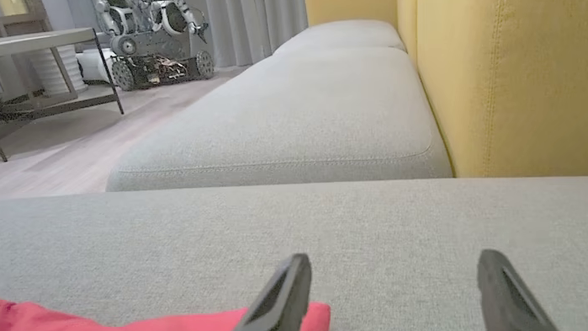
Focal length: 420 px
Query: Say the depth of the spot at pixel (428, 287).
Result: 25.5 cm.
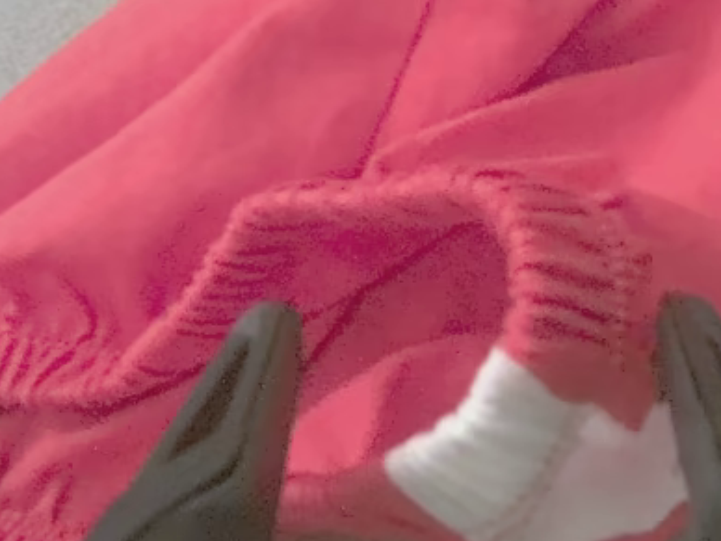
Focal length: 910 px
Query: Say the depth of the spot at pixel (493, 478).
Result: 9.1 cm.
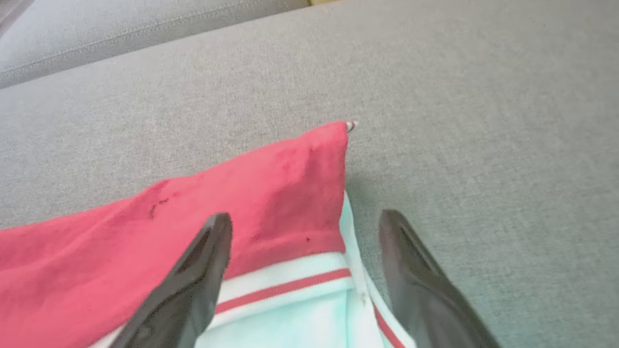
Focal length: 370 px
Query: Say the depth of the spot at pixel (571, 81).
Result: 23.1 cm.
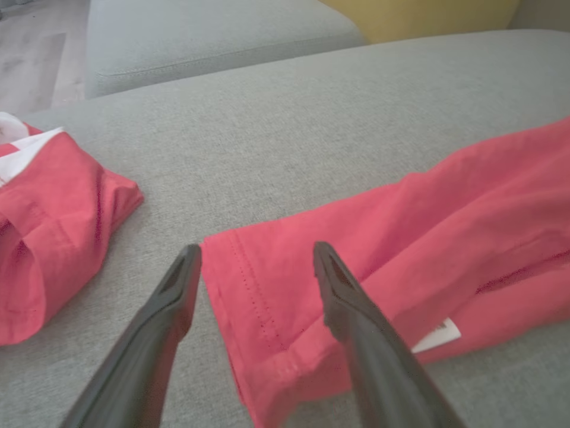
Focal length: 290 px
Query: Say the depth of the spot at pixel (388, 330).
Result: 7.1 cm.
